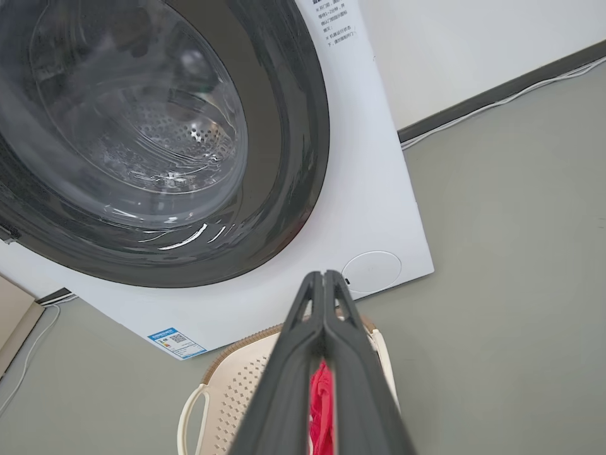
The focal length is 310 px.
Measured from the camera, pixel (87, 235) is 0.480 m away.
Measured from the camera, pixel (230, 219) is 0.464 m away.
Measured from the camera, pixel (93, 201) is 0.477 m away.
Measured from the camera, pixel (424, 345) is 0.519 m away.
